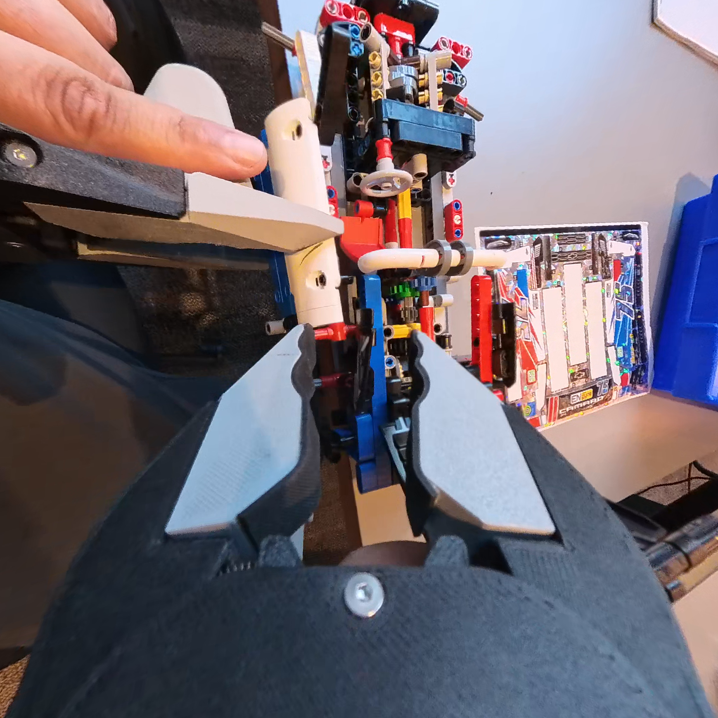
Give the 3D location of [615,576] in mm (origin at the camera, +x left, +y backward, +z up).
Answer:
(-43, -55, -37)

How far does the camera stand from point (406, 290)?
0.160 meters

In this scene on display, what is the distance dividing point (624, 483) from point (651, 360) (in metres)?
0.122

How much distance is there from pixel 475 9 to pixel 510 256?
160 mm

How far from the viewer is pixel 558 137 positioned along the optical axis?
25.8 centimetres

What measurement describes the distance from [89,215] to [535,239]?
10.63 inches

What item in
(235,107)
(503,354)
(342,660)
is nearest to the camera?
(342,660)

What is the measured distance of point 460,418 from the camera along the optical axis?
0.288 ft

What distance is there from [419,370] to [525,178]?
222 mm

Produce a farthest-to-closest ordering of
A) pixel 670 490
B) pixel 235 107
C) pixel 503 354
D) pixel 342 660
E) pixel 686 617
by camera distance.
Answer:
pixel 235 107 > pixel 670 490 > pixel 686 617 > pixel 503 354 > pixel 342 660

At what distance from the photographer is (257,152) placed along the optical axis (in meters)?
0.118

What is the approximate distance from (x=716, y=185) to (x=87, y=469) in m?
0.563

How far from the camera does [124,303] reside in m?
0.377

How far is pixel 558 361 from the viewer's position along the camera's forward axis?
272 millimetres

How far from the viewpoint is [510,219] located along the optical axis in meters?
0.245

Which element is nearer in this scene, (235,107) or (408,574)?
(408,574)

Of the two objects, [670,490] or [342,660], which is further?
[670,490]

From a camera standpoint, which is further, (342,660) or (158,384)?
(158,384)

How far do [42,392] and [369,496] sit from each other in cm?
23.5

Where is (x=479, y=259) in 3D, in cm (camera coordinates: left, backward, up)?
(-5.7, -15.8, 4.7)

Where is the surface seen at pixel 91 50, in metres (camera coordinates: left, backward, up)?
(0.083, -0.106, 0.096)

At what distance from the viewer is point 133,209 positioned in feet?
0.323

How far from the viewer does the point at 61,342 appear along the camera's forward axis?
0.861ft
